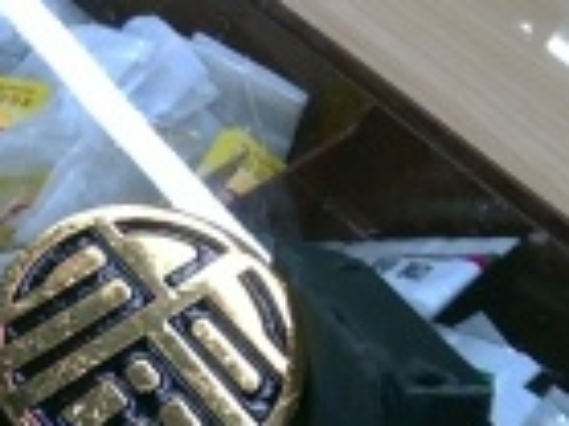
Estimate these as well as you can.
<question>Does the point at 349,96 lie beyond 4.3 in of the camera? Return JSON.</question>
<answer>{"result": true}</answer>
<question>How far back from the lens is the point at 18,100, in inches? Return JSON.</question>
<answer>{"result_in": 9.3}</answer>
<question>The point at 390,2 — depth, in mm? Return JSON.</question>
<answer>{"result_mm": 376}</answer>
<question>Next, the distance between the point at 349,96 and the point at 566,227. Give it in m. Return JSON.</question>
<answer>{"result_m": 0.063}</answer>
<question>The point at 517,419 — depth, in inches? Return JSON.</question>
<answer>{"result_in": 8.3}</answer>
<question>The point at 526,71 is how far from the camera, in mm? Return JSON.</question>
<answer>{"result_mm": 365}</answer>
